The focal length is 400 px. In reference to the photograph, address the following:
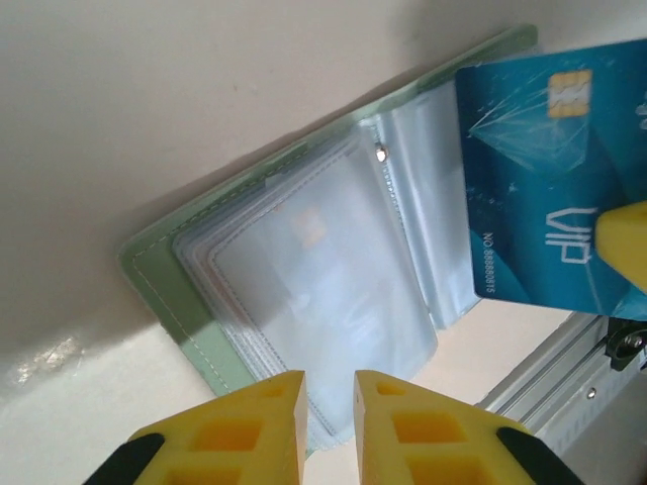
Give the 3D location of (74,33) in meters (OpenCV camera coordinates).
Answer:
(-0.051, -0.043, 0.080)

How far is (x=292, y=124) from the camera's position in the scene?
11.2 centimetres

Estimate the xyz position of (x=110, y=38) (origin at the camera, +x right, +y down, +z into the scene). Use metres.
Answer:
(-0.045, -0.043, 0.084)

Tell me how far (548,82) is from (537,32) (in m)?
0.058

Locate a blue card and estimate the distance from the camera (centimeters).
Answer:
(536,182), 12.3 centimeters

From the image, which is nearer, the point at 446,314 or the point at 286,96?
the point at 286,96

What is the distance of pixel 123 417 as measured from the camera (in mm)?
112

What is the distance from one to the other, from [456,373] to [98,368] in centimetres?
16.0

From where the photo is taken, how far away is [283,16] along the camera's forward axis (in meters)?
0.101

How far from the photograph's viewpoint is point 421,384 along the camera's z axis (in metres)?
0.184

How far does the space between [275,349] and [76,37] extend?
0.091 meters

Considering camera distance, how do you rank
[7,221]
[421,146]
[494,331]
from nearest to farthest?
[7,221], [421,146], [494,331]

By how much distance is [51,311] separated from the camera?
9.4 cm

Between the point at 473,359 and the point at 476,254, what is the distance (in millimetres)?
82

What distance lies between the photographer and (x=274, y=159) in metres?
0.110

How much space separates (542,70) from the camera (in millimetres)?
110

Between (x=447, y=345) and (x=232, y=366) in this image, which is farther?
(x=447, y=345)

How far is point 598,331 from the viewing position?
11.03 inches
